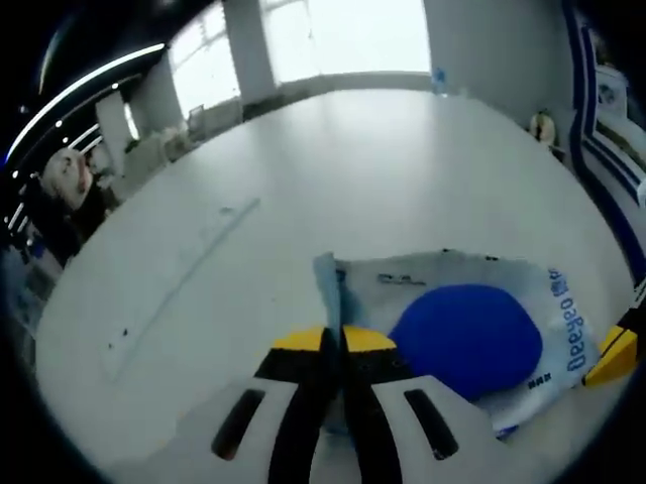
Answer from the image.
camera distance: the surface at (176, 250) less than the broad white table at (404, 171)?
yes
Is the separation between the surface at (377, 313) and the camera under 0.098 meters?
no
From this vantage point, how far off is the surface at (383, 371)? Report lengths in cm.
6.7 centimeters
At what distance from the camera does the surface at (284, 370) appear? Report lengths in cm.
6.9 centimeters
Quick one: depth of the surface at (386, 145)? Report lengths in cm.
34.4 centimeters
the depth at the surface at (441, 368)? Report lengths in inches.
3.5 inches
